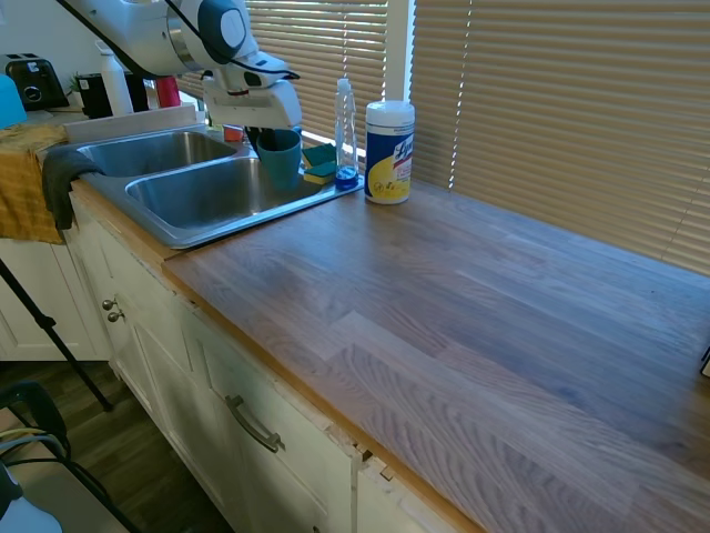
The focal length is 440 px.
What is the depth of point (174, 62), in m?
0.639
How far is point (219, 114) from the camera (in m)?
0.839
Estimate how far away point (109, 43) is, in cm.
61.0
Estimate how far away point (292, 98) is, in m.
0.753
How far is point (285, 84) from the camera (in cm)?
74.3
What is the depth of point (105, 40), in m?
0.604
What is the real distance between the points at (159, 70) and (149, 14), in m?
0.072
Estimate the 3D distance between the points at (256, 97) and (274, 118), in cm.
4.6
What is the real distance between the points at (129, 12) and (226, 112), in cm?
23.3
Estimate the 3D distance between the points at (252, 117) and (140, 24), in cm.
22.5
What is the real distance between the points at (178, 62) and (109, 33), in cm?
8.9
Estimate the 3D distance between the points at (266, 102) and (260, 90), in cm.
2.9
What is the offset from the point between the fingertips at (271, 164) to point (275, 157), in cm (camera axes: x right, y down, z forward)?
1.1, -1.2, -1.3
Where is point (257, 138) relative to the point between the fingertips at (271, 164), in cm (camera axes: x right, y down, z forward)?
-1.7, -4.0, -4.6
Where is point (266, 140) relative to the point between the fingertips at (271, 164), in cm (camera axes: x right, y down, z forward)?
0.2, -3.3, -5.5
